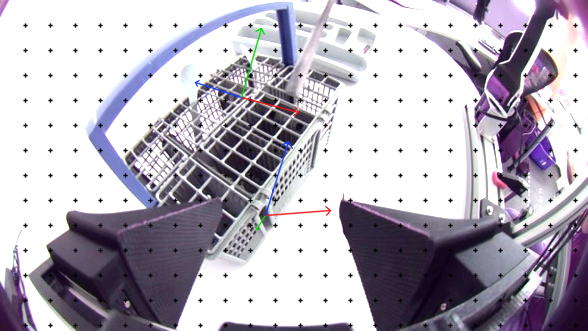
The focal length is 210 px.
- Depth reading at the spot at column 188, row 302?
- Looks like 18.8 cm.
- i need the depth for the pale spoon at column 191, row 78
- Somewhere near 18.5 cm.
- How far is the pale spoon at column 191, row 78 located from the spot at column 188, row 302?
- That's roughly 26.2 cm.
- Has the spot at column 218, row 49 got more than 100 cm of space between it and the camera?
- no
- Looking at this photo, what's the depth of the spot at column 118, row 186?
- It's 27.9 cm away.
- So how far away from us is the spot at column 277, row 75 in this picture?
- Roughly 22.7 cm.
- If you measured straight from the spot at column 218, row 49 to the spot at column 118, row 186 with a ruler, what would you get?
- They're about 43.5 cm apart.
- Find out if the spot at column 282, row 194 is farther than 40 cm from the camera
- no
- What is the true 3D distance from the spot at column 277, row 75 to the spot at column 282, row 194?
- Approximately 13.2 cm.
